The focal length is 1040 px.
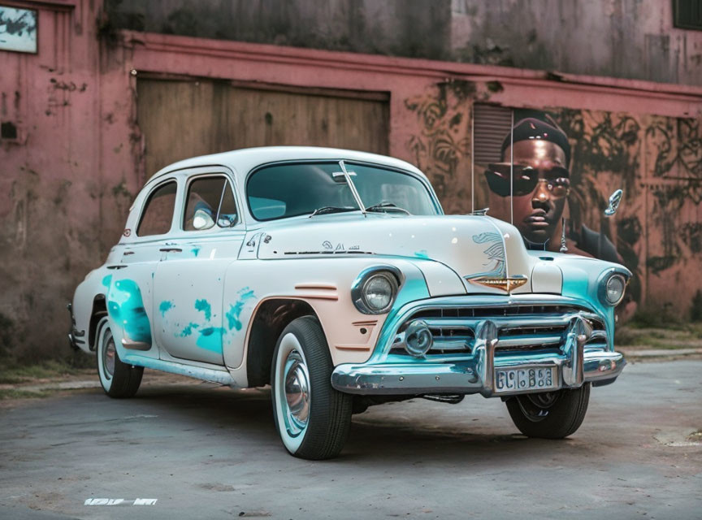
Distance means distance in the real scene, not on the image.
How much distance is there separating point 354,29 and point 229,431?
7064mm

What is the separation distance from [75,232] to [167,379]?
199 centimetres

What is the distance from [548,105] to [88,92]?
6.28 metres

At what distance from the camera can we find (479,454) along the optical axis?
581cm

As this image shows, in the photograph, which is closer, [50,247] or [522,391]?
[522,391]

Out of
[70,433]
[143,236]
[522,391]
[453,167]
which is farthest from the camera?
[453,167]

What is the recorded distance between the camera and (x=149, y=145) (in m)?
11.5

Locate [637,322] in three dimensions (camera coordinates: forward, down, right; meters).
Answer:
(14.59, 0.87, 4.02)

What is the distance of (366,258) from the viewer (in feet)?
17.5

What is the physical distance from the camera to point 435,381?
5.14 meters

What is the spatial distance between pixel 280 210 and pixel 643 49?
9.93m

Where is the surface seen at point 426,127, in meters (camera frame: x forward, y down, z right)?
(13.11, -1.66, 0.95)

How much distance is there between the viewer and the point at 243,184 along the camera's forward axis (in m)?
6.62

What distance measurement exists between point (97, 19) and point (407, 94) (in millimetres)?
3894

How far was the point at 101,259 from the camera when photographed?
11094 mm

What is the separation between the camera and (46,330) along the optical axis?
1081 centimetres

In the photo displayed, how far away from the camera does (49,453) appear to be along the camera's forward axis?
19.6 feet

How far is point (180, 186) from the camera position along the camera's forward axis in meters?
7.50

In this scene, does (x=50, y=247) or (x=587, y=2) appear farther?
(x=587, y=2)

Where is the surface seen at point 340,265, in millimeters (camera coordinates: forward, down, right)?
(5363, 27, -57)

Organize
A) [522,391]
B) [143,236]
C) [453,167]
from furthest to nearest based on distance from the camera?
[453,167] > [143,236] > [522,391]

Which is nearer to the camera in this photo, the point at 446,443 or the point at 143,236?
the point at 446,443

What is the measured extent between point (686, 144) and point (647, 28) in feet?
5.91
